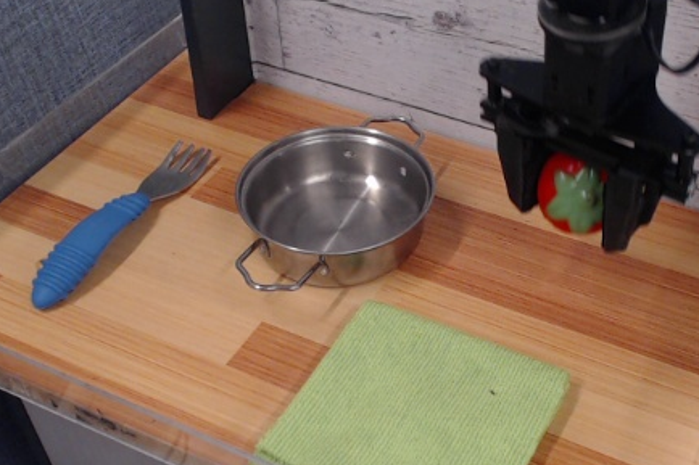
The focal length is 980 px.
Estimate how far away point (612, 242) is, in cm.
42.4
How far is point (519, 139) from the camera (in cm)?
41.6
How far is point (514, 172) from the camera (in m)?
0.434
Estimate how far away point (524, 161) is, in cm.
42.7
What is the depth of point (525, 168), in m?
0.431
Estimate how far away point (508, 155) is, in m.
0.428
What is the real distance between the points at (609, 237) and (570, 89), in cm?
7.3
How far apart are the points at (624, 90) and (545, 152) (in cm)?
6.1
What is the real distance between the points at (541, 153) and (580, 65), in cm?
7.2
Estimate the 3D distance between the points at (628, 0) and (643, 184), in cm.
7.3
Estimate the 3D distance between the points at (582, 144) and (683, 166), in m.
0.045
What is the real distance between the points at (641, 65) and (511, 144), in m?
0.064
